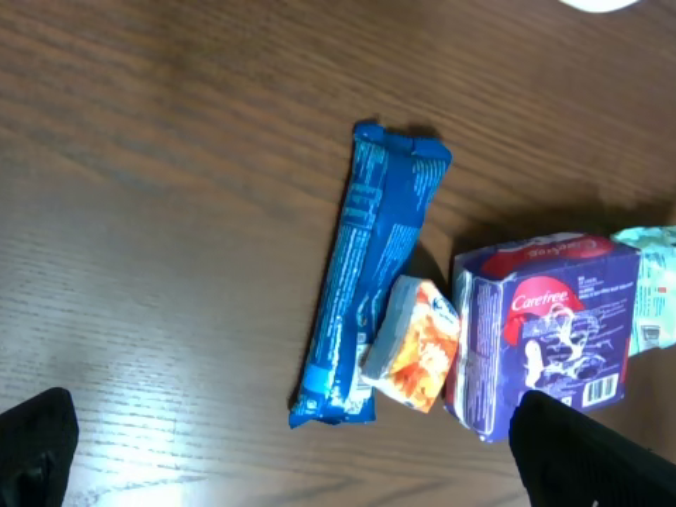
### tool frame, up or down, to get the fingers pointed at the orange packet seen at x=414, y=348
Down

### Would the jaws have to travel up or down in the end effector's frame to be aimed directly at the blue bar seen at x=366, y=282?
Down

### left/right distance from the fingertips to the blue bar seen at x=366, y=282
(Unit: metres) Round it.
0.05 m right

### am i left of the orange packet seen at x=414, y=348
Yes

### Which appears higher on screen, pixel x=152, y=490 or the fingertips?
The fingertips

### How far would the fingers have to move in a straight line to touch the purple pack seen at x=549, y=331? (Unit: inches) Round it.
Roughly 10 in

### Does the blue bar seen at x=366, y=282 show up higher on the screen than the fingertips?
Yes

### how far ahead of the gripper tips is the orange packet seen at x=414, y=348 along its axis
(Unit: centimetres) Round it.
Roughly 15 cm

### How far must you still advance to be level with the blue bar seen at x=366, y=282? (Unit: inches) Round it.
Roughly 7 in

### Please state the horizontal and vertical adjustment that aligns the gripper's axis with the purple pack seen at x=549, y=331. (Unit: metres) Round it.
0.16 m right; 0.10 m down

